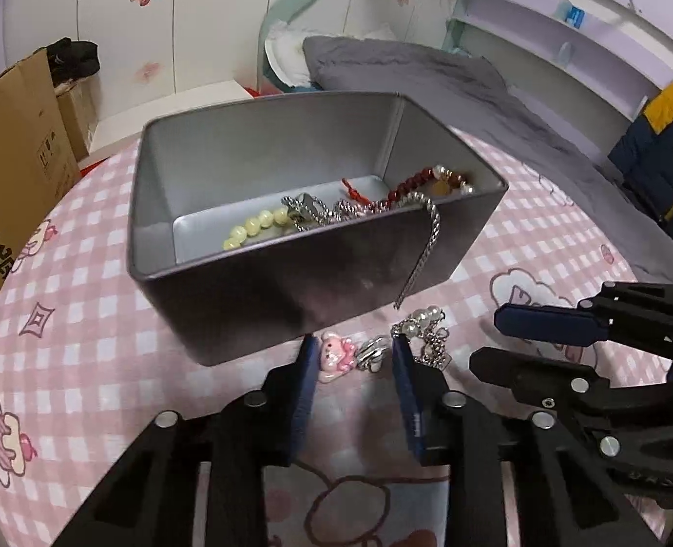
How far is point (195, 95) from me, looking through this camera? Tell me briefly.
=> From where the picture was taken, point (195, 95) is about 93.7cm away.
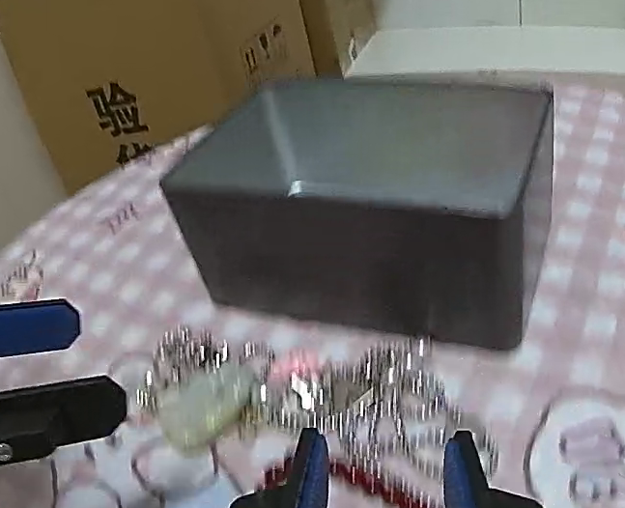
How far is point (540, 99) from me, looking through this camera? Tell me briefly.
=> From where the picture was taken, point (540, 99) is about 23.1cm away.
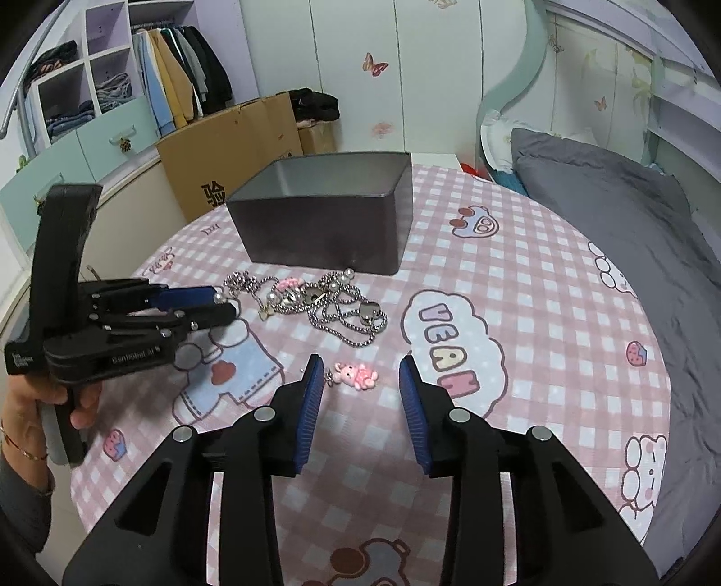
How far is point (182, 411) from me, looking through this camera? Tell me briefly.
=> From where the picture was taken, point (182, 411) is about 14.5cm away.
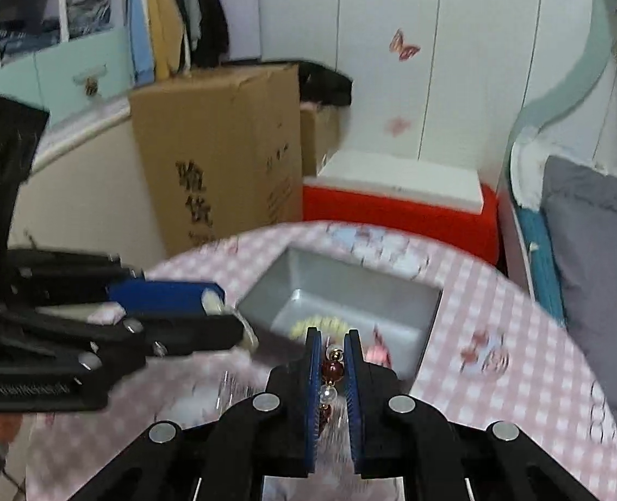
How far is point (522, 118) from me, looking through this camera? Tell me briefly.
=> From where the picture was taken, point (522, 118) is about 105.9cm away.
